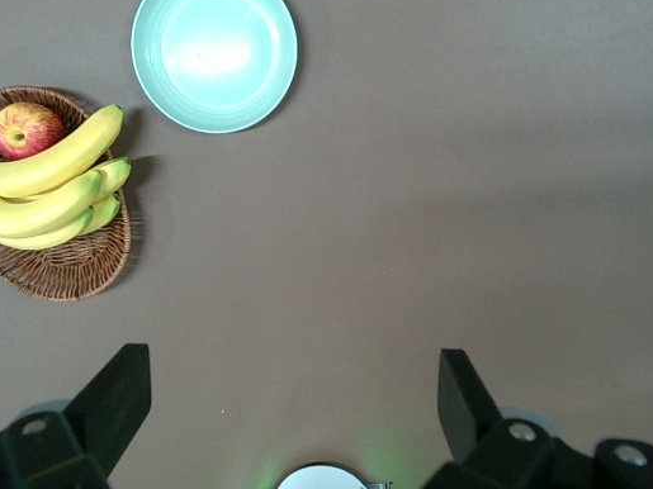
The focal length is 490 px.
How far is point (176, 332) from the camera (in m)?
0.686
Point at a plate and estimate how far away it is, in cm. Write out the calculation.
Position in the image: (213, 36)
Opposite edges: (132, 46), (297, 46)
Size in pixels = 297 - 132 = 165 px
Physical size ≈ 19.7 cm
Depth = focal length · physical size / size in pixels = 490 · 19.7 / 165 = 58.5 cm
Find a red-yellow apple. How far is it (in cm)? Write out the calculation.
Position in the image: (24, 128)
Opposite edges: (13, 104), (36, 152)
Size in pixels = √((36 - 13)² + (152 - 104)²) = 53 px
Physical size ≈ 6.0 cm
Depth = focal length · physical size / size in pixels = 490 · 6.0 / 53 = 55.5 cm
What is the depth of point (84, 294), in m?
0.643
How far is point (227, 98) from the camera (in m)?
0.607
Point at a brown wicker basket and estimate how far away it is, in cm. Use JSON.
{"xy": [72, 270], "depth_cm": 65.9}
